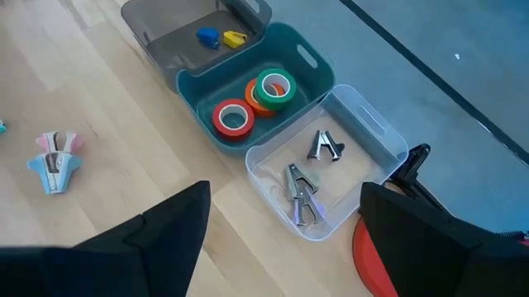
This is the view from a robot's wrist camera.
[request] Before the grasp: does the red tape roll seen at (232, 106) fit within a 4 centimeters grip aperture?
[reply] no
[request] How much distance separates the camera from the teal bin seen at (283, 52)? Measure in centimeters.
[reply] 44.6
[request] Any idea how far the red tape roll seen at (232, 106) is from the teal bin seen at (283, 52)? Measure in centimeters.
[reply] 12.9
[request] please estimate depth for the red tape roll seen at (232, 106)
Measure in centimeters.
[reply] 41.1
